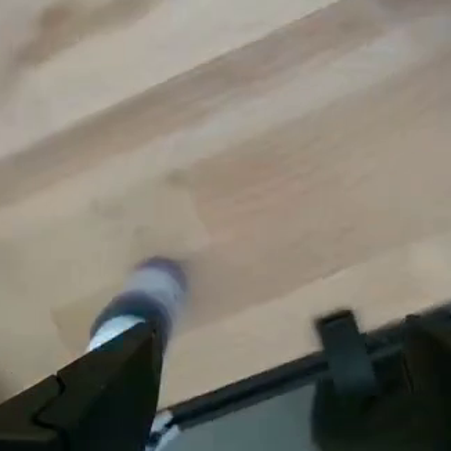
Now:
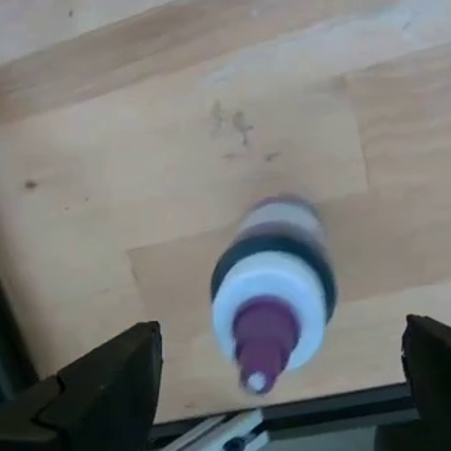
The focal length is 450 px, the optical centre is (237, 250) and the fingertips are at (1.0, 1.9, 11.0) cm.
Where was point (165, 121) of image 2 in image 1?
[59, 216]
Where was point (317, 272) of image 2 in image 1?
[184, 306]
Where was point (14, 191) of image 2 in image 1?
out of view
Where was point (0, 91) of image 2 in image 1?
out of view
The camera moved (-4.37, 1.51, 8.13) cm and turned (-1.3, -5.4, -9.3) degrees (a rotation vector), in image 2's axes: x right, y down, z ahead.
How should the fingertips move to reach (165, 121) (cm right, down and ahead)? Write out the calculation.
In image 1: (59, 216)
Lens distortion: small
With the camera's turn undone = (59, 216) rotated by (1.3, 5.4, 9.3) degrees = (114, 183)
Shift in y = 183 - 121 = 62 px
Pixels from centre = 183 - 250 = -67 px
Depth = (focal length * move down - pixels from centre * move ahead) / shift = (450 * 1.51 - (-67) * 8.13) / 62 = (679.5 - (-544.71)) / 62 = 1224.21 / 62 = 19.7 cm
Right of the camera = (x - centre x) * depth / focal length = (165 - 237) * 19.7 / 450 = -3.2 cm
Down from the camera = (y - centre y) * depth / focal length = (121 - 250) * 19.7 / 450 = -5.6 cm
From the fingertips = (right, down, depth) - fingertips = (-3.2, -5.6, 19.7) - (1.0, 1.9, 11.0) = (-4.2, -7.5, 8.7) cm
Between the fingers? no
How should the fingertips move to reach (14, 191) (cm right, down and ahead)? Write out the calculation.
In image 1: out of view, so can't triangulate
Estimated depth: about 22.1 cm
Right of the camera = (x - centre x) * depth / focal length = (14 - 237) * 22.1 / 450 = -11.0 cm
Down from the camera = (y - centre y) * depth / focal length = (191 - 250) * 22.1 / 450 = -2.9 cm
From the fingertips = (right, down, depth) - fingertips = (-11.0, -2.9, 22.1) - (1.0, 1.9, 11.0) = (-12.0, -4.8, 11.1) cm
Between the fingers? no
